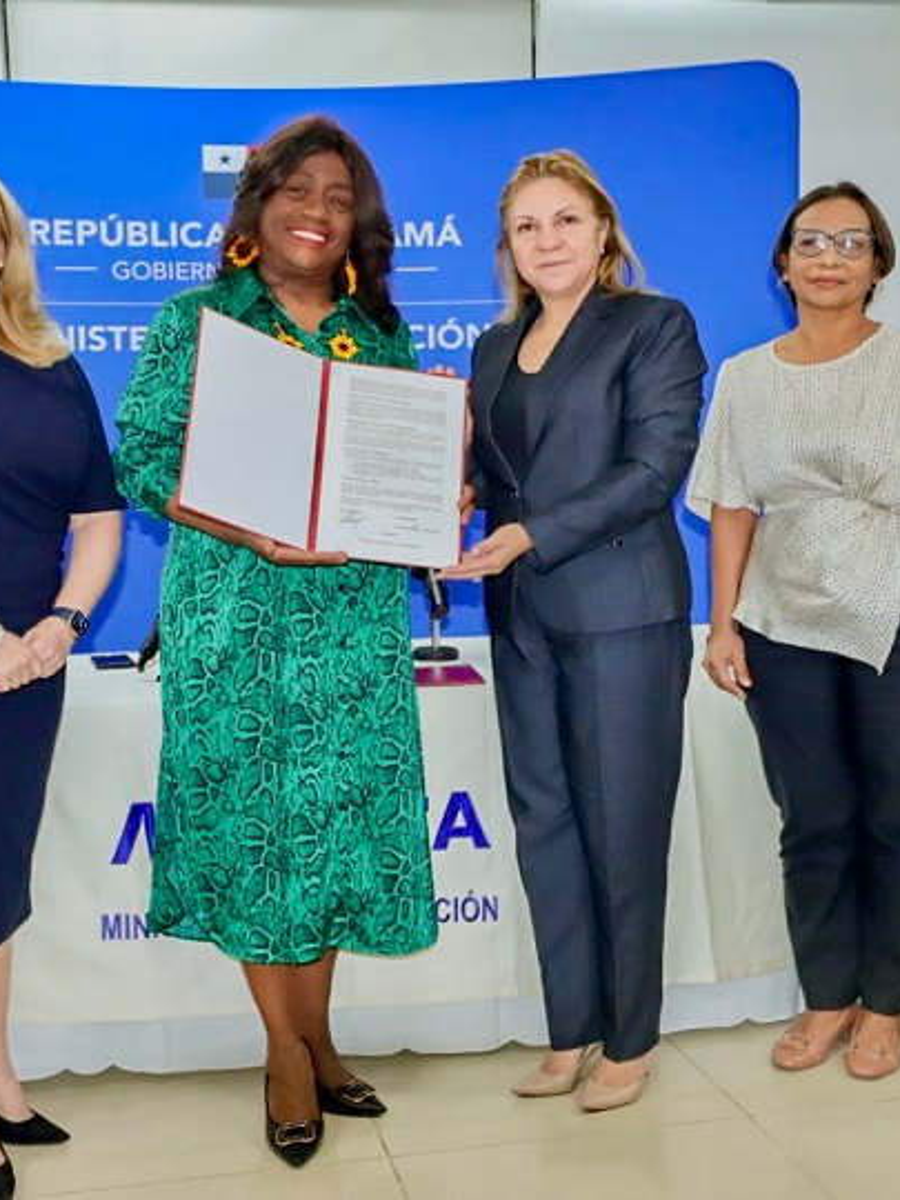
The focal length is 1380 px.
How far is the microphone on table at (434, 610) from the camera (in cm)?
271.3
